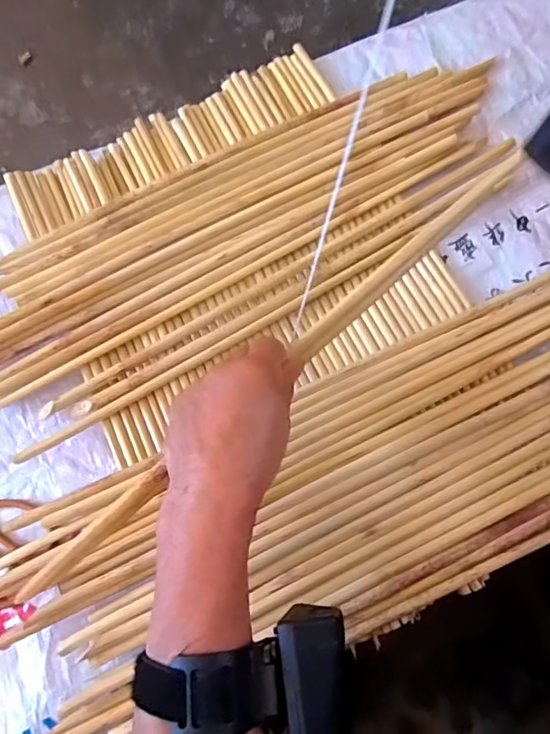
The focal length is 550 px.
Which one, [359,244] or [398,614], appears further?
[359,244]

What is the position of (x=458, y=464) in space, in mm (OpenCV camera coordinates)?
(138, 73, 417)

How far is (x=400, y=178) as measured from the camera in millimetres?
492

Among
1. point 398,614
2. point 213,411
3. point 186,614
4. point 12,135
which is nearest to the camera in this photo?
point 186,614

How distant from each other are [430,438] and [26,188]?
41.7 centimetres

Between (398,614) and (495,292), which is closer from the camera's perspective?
(398,614)

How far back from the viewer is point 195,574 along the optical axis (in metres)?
0.27

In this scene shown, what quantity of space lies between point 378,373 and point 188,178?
0.789ft

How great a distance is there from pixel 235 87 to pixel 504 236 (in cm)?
28.8

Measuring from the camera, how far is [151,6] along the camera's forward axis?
94.1cm

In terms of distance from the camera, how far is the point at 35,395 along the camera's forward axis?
1.536 ft

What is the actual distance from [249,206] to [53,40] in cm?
70.0

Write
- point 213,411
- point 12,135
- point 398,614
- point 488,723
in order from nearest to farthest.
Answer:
point 213,411, point 398,614, point 488,723, point 12,135

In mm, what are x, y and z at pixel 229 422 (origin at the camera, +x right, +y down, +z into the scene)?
(-25, 30, 304)

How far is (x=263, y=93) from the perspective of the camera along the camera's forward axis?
531mm

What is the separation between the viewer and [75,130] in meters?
0.89

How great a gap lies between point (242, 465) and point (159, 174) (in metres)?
0.32

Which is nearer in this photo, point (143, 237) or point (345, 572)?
point (345, 572)

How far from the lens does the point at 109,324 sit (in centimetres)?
46.2

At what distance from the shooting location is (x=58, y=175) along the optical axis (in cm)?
51.2

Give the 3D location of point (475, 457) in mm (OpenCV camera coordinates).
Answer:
(151, 68, 417)

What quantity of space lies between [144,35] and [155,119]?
20.67 inches

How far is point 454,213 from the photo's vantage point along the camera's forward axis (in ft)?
1.31
